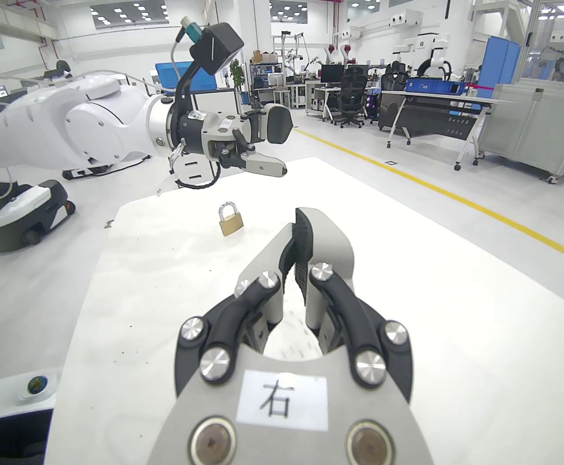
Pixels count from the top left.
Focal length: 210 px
Could you tell me how far apart the point at (242, 20) and the point at (287, 84) really are?
(1) 60.9in
(2) 97.0in
Answer: (1) 60.9in
depth from camera for the point at (135, 396)
(1) 7.7in
(2) 15.9in
Answer: (1) 7.7in
From where the camera sits, does the point at (302, 141) lie nearer than the point at (255, 344)?
(1) No
(2) Yes
Answer: (1) No
Kindly provide the distance between the point at (492, 429) and the point at (255, 344).
(1) 32.2in
(2) 17.1in
(3) 4.8in
(4) 9.1in
Answer: (4) 9.1in
What distance is the point at (242, 20) from the camera at?
(1) 549.9in
(2) 162.1in
(3) 298.6in
(4) 88.0in
Answer: (2) 162.1in
closer one? the point at (287, 84) / the point at (107, 101)
(1) the point at (107, 101)
(2) the point at (287, 84)
Answer: (1) the point at (107, 101)
